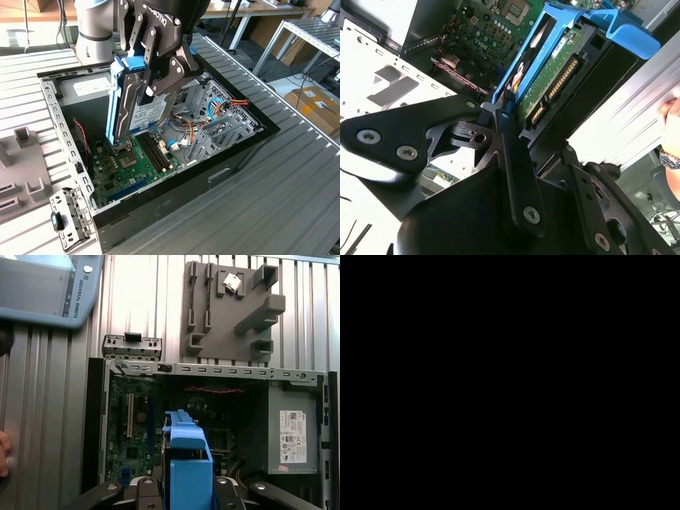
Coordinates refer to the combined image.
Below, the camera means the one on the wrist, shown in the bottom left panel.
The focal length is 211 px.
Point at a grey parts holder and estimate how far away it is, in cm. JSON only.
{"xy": [233, 307], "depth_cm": 47.7}
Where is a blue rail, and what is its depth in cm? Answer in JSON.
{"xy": [189, 465], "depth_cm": 10.9}
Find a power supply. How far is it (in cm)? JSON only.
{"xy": [289, 438], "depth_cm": 31.1}
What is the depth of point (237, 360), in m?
0.475
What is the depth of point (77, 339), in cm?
44.2
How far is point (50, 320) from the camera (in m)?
0.407
